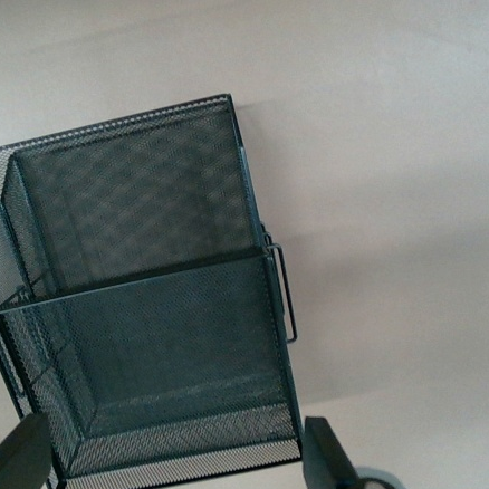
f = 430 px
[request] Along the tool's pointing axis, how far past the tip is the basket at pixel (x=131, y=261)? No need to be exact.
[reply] About 0.34m.
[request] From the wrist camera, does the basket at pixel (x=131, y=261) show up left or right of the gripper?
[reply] Left, no doubt.
